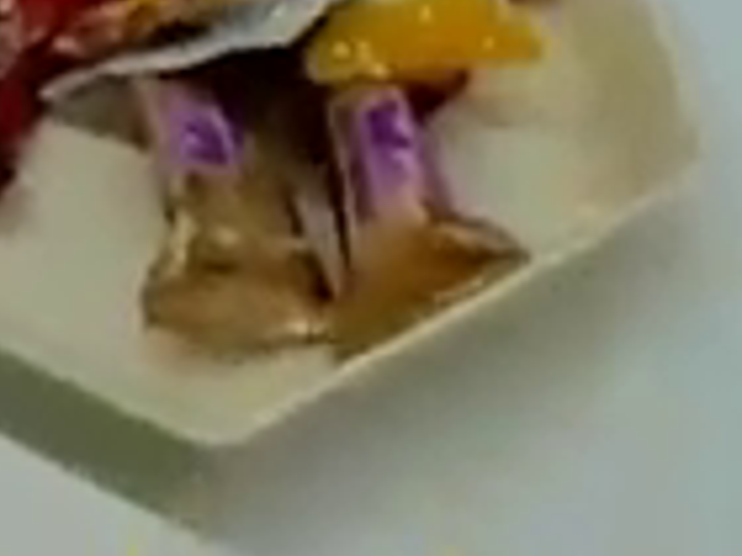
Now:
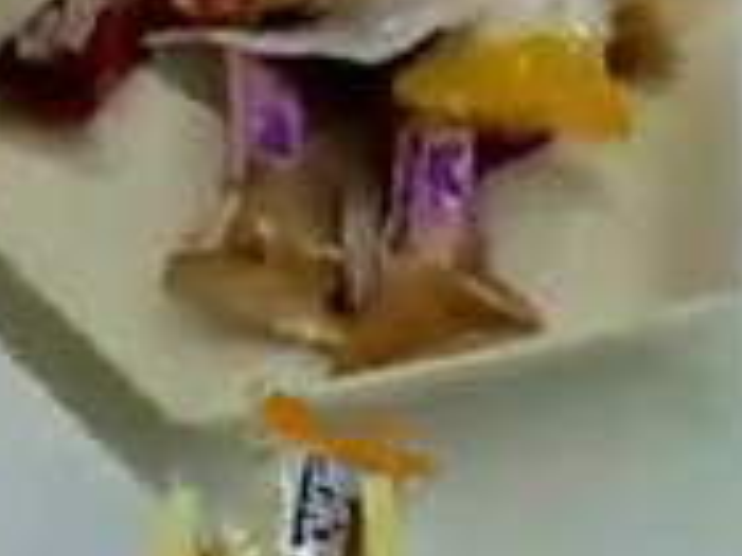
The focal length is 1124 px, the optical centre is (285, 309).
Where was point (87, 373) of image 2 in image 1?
[89, 434]
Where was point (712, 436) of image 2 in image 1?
[713, 312]
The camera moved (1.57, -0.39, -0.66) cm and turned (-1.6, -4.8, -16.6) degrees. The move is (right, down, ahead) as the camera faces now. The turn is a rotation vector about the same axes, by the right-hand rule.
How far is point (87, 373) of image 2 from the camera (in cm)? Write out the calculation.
Same point in image 1: (89, 434)
Lens distortion: small
Corrected for the turn = (89, 434) rotated by (1.6, 4.8, 16.6) degrees = (161, 355)
Disparity in x = 161 - 87 = 74 px
Pixels from centre = 161 - 285 = -124 px
Depth = (focal length × move right - pixels from centre × move ahead) / disparity = (1124 × 1.57 - (-124) × (-0.66)) / 74 = (1764.68 - 81.84) / 74 = 1682.84 / 74 = 22.7 cm
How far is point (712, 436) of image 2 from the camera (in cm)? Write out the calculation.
Same point in image 1: (713, 312)
Lens distortion: too large to triangulate
Estimated depth ≈ 22.8 cm
